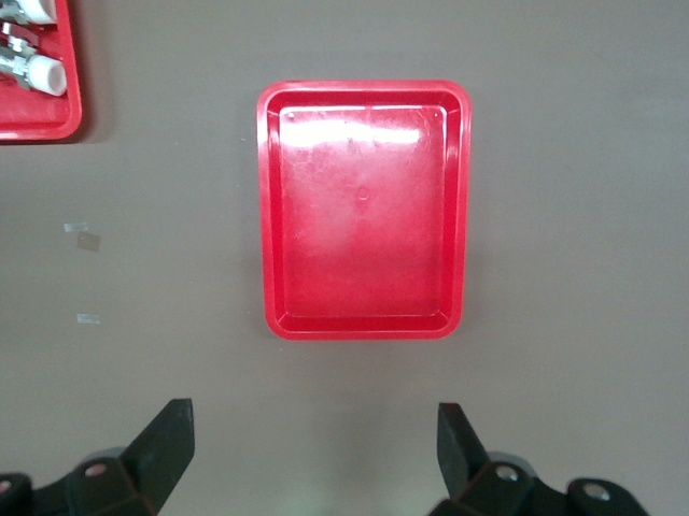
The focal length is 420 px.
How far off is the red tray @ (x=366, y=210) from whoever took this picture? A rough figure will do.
Along the camera's viewing axis, the red tray @ (x=366, y=210) is 56 cm out.
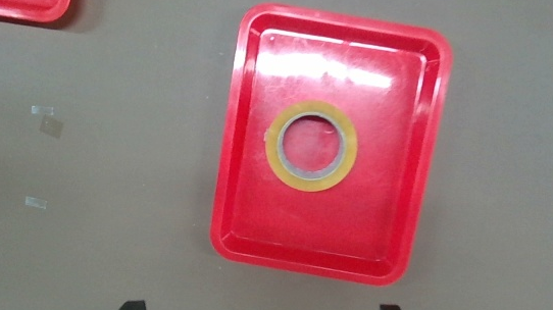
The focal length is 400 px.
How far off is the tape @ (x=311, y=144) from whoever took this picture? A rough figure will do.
Along the camera's viewing axis, the tape @ (x=311, y=144) is 53 cm out.
